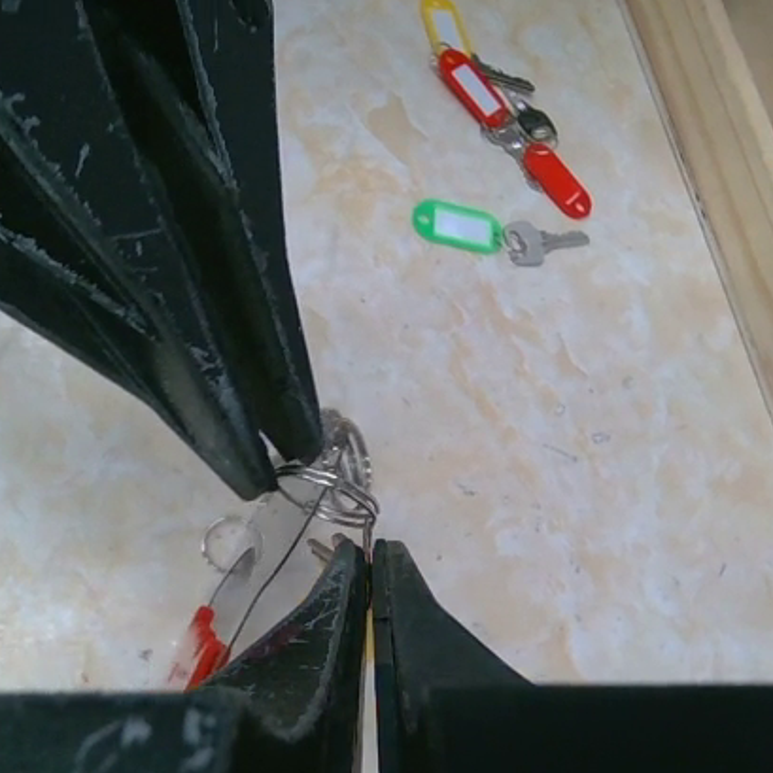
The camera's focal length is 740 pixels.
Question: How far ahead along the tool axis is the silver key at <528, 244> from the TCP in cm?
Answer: 25 cm

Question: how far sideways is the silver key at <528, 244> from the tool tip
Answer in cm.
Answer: 7 cm right

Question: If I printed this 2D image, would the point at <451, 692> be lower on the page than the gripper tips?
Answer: yes

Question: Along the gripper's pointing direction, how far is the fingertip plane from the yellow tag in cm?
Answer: 35 cm

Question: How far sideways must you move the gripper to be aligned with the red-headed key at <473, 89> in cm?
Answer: 5 cm right

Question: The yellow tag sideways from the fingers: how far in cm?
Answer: 4 cm right

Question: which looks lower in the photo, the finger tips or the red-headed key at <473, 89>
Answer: the finger tips

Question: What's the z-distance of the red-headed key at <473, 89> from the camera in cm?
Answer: 39 cm

